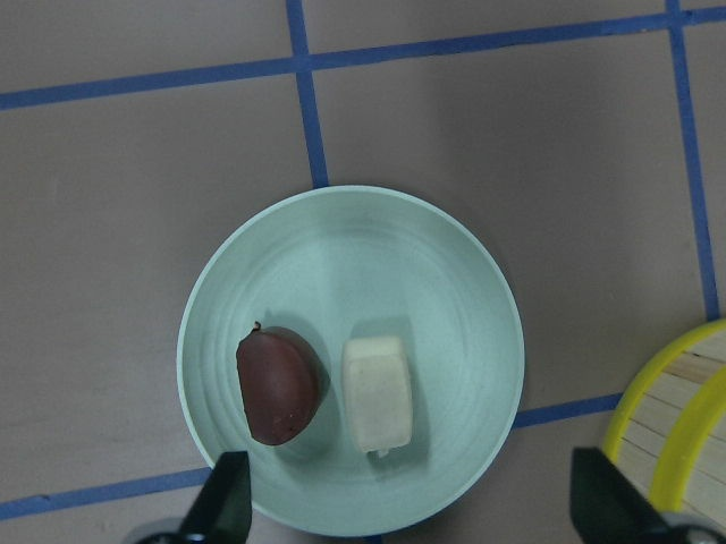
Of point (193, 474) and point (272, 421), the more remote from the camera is point (193, 474).
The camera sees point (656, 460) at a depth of 29.2 cm.
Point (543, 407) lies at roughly 33.5 cm from the camera.
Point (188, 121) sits 32.1 cm from the camera.
